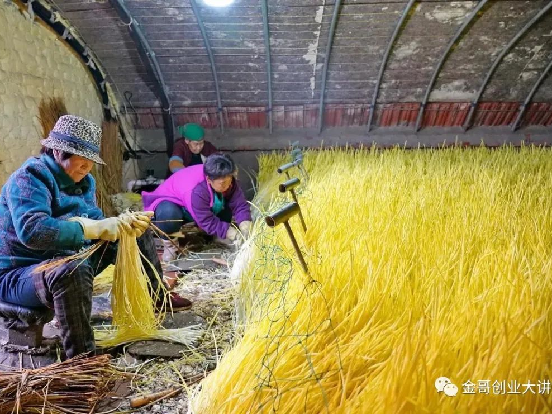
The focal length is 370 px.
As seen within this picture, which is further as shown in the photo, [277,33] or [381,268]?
[277,33]

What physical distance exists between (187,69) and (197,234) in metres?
2.27

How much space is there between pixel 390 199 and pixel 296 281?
3.65ft

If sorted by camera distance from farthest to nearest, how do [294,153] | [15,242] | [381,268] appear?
1. [294,153]
2. [15,242]
3. [381,268]

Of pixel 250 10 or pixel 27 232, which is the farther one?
pixel 250 10

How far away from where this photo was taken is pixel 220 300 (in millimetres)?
2298

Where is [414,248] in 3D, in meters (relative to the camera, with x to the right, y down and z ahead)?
(0.59, 0.18, 1.58)

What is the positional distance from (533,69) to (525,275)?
15.8 feet

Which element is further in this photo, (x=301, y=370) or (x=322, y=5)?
(x=322, y=5)

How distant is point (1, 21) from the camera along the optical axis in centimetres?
282

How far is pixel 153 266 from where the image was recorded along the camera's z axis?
202 cm

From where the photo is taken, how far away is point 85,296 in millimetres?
1634

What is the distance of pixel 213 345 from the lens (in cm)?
188

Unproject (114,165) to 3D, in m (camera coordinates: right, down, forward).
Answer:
(-1.94, -0.50, 4.50)

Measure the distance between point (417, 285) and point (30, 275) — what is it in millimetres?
1614

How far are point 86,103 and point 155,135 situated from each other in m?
1.08

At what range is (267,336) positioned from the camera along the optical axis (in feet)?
3.93

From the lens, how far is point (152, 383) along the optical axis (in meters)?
1.57

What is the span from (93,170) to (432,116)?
451 centimetres

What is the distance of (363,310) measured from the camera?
123 centimetres

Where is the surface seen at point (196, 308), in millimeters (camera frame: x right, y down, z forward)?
(-477, 612, 2252)

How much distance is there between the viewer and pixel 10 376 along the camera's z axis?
4.53 feet

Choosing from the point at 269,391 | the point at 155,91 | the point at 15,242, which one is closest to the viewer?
the point at 269,391
